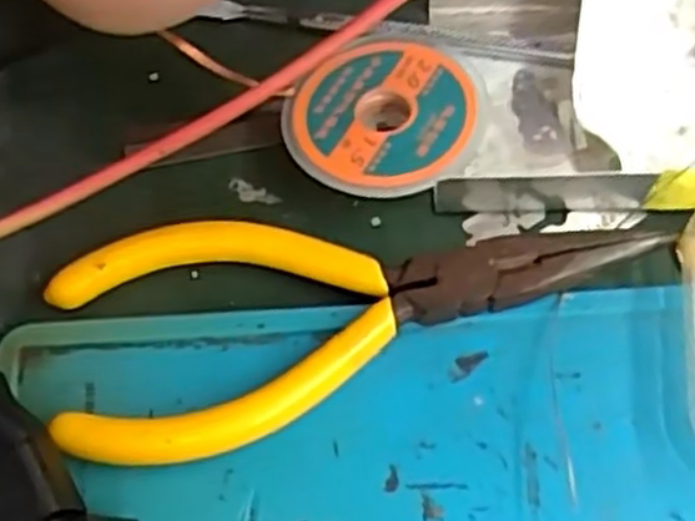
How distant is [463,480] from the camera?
17.6cm

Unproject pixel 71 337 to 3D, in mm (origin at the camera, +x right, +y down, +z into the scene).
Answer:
(-59, 16, 192)

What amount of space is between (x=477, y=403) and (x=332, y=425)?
0.030 metres

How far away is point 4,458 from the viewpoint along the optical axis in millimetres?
159

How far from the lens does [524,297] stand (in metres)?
0.186

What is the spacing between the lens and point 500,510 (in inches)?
6.84

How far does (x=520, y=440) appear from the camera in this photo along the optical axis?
0.584 ft

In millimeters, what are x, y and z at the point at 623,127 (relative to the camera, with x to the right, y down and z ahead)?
(63, -30, 205)

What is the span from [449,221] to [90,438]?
0.298 ft

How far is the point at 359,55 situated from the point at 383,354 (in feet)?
0.236

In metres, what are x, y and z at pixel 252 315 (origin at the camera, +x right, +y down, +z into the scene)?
(-0.020, 0.012, 0.191)

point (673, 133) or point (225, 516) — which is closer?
point (225, 516)

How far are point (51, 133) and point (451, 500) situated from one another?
0.130 meters

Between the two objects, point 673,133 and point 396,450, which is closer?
point 396,450

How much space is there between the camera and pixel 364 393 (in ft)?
0.603

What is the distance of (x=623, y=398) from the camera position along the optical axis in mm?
182

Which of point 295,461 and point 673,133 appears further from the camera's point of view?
point 673,133

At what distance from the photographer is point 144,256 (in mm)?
194

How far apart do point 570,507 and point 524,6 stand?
0.121 meters

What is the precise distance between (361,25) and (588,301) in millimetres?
74

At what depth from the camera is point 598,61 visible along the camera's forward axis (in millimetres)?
203
